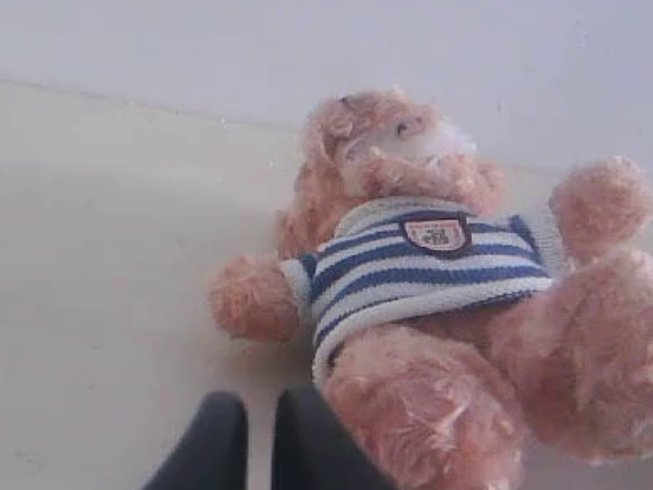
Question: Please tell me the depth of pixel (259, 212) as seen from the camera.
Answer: 565 mm

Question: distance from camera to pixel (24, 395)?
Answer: 375 mm

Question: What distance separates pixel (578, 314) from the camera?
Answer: 317 mm

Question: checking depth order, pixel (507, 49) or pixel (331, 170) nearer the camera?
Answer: pixel (331, 170)

